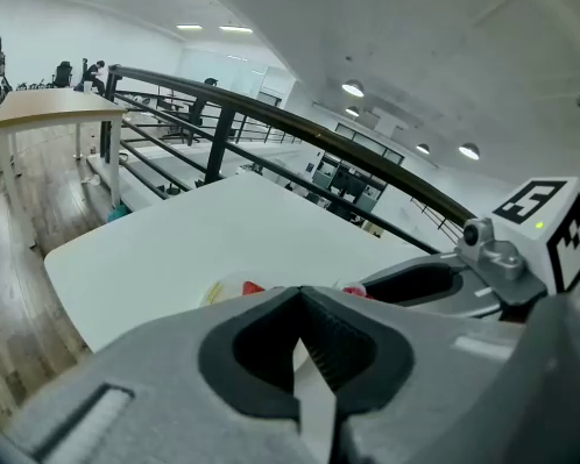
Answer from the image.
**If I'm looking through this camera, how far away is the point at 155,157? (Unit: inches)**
68.6in

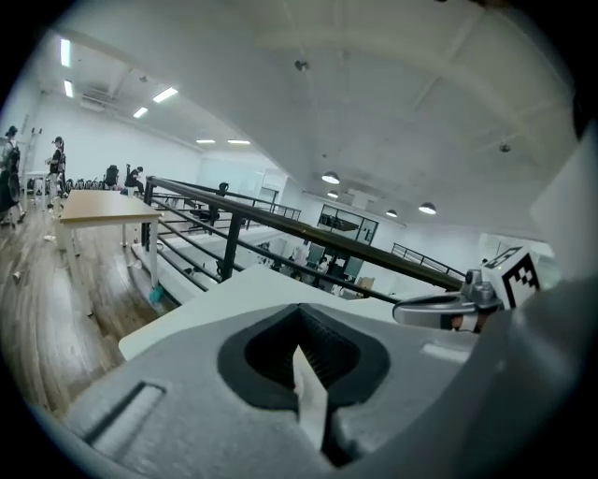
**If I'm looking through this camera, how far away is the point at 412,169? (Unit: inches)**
146.7in

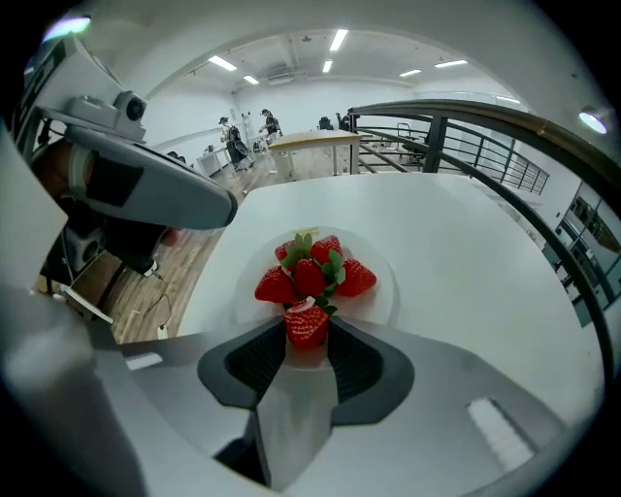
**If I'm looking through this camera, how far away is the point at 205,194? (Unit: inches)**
2.7in

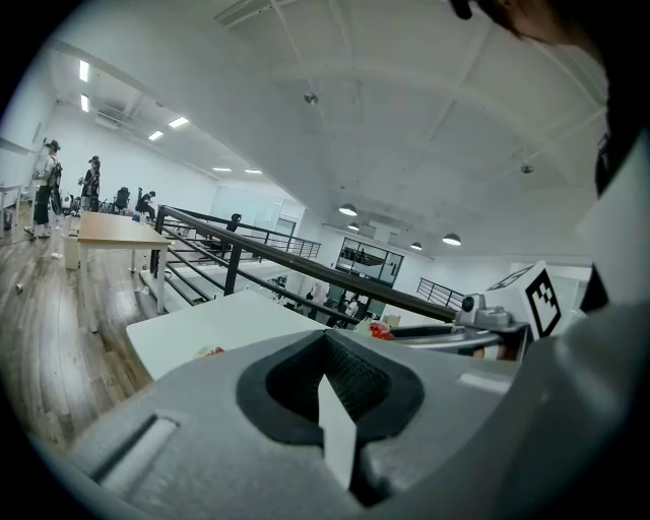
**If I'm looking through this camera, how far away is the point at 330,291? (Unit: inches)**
347.6in

